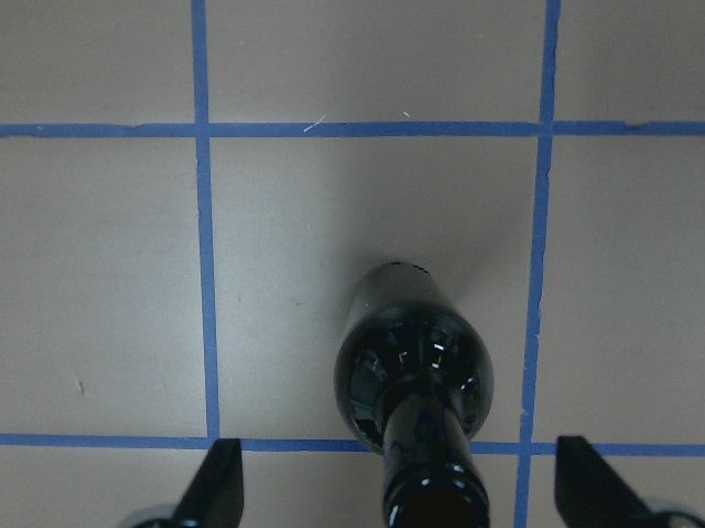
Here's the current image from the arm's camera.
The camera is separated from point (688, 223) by 36.0 centimeters.
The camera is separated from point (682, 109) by 34.8 centimeters.
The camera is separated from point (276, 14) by 35.0 centimeters.
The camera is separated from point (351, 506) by 40.7 centimeters.
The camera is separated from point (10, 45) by 36.0 centimeters.
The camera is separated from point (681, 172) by 35.5 centimeters.
